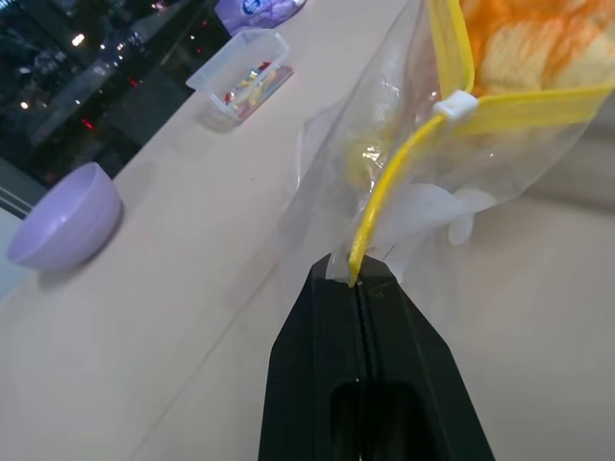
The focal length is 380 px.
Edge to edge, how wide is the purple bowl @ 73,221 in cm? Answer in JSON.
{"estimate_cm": 11.5}
